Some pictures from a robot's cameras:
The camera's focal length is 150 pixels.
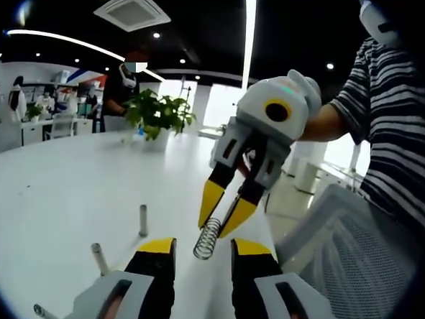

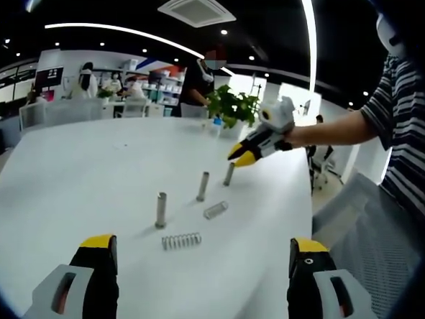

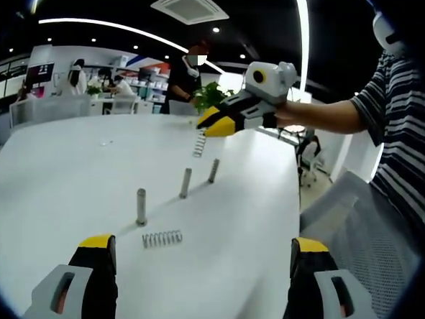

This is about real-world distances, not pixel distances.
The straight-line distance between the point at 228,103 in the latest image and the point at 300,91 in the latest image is 4.781 m.
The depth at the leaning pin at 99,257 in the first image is 0.101 m.
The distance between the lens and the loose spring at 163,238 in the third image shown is 0.175 m.
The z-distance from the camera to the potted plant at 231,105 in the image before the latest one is 0.881 m.
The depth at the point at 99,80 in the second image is 3.129 m.
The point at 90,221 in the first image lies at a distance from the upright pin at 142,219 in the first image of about 0.111 m.
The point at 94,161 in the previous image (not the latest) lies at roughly 0.318 m from the camera.
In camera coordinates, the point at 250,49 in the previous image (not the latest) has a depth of 3.391 m.
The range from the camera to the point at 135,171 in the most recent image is 0.314 m.
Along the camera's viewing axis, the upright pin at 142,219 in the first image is 0.200 m out.
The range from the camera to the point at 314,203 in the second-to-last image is 2.052 m.
